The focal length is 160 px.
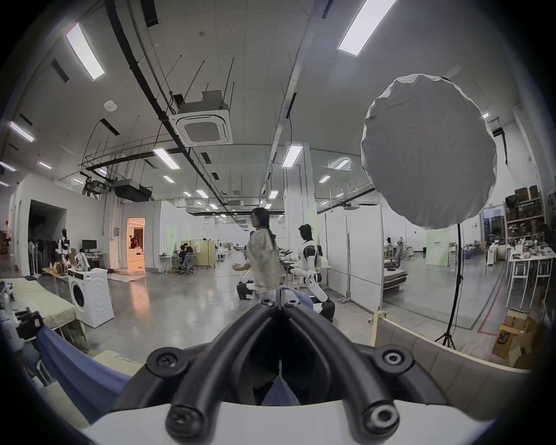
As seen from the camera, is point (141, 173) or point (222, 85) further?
point (141, 173)

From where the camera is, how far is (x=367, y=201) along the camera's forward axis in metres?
9.68

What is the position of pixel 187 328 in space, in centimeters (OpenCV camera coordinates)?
(-143.9, 168.1, 201.8)

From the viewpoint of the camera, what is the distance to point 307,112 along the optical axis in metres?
4.50

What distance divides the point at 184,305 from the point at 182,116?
369.0cm

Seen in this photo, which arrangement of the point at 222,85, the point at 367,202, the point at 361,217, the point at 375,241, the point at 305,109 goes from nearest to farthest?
1. the point at 375,241
2. the point at 361,217
3. the point at 222,85
4. the point at 305,109
5. the point at 367,202

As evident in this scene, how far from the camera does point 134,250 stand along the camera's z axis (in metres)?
5.75

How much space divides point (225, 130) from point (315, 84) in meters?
2.86

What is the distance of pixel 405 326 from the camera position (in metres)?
1.59

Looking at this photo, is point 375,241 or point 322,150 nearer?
point 375,241

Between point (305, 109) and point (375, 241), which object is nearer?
point (375, 241)

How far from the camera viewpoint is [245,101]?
3.96m

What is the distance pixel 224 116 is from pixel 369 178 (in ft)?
7.91

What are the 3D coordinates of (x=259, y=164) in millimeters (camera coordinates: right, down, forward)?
(-931, -2843, 7788)

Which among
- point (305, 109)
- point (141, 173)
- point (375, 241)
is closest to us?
point (375, 241)

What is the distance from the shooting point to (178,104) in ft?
11.43

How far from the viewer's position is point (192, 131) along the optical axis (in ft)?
7.98

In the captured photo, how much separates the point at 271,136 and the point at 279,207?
13.470 ft

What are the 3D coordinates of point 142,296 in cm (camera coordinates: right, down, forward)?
(-335.7, 182.7, 290.0)

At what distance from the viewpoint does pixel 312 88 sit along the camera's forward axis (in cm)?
343.5

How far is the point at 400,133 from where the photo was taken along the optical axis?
625 mm

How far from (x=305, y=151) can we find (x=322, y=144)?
84.6 cm

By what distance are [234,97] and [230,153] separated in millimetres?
3154
